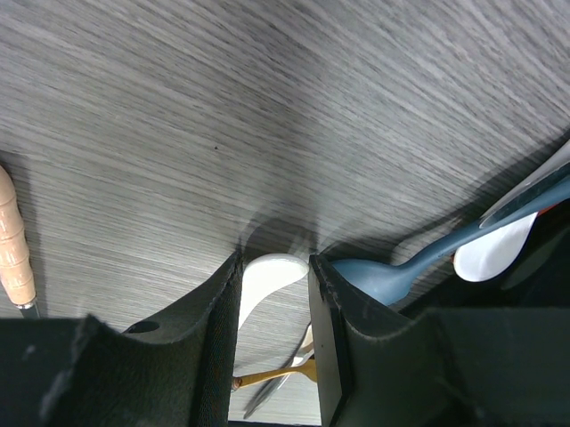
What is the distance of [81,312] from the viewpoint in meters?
0.173

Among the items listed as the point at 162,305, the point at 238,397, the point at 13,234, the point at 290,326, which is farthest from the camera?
the point at 238,397

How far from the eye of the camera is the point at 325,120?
0.105 m

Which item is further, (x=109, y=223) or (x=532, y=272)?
(x=532, y=272)

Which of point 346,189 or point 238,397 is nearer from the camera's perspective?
point 346,189

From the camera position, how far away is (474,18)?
8.7 cm

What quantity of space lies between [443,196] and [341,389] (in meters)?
0.091

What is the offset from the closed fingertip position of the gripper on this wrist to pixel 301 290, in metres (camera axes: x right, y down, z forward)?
(0.011, 0.019, 0.025)

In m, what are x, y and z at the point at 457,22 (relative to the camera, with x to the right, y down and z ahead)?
(0.043, -0.049, 0.087)

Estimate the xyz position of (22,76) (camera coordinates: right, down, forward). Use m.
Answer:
(-0.067, -0.035, 0.088)

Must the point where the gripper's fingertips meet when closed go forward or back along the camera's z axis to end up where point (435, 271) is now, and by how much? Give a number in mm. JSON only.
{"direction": "forward", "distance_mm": 21}

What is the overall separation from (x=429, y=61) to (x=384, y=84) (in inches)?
0.51

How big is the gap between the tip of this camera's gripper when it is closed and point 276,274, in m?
0.008

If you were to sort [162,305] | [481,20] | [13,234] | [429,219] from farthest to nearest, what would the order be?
[162,305]
[429,219]
[13,234]
[481,20]

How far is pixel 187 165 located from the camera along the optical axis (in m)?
0.113

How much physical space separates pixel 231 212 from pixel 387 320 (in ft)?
0.238

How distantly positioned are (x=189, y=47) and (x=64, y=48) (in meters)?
0.030

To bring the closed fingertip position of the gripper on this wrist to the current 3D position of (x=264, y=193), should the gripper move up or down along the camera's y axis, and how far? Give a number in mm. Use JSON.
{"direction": "up", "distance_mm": 26}

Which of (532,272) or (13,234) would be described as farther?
(532,272)

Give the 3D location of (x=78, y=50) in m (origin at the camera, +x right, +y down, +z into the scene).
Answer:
(-0.051, -0.040, 0.084)

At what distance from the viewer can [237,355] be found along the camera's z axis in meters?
0.227

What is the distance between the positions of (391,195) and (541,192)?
0.166 feet

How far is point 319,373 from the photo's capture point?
107 millimetres

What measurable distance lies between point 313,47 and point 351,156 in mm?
38

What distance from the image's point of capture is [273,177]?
0.119 meters

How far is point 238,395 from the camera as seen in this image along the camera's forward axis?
287mm

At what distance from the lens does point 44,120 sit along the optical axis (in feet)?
0.318
